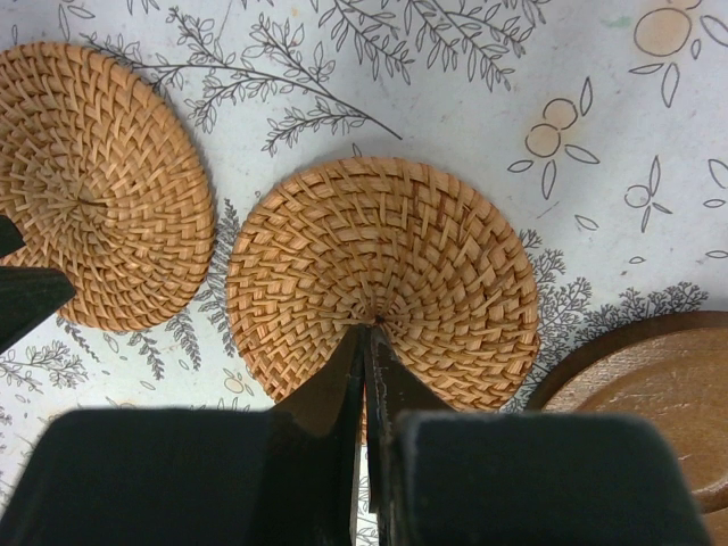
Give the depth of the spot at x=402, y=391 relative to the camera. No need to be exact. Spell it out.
nine centimetres
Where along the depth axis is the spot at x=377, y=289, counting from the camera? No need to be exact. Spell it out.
fourteen centimetres
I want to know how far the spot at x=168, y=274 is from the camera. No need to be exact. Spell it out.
sixteen centimetres
